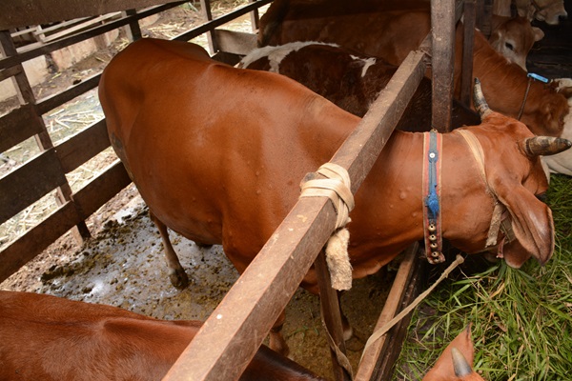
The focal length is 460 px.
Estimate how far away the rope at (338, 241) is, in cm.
143.5
